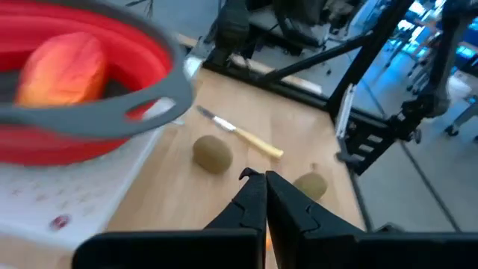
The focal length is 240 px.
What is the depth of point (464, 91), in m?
3.439
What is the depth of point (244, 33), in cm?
63.5
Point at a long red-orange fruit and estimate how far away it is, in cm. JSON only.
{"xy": [63, 72], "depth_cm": 18.4}
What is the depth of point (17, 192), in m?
0.163
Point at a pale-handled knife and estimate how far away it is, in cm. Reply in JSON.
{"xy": [255, 140], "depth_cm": 50.3}
